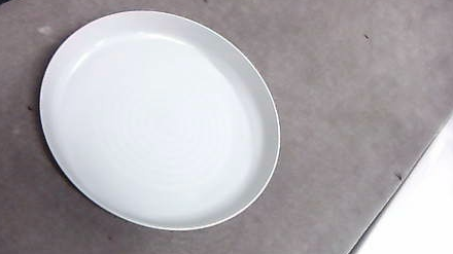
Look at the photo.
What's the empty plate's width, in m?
~0.188m
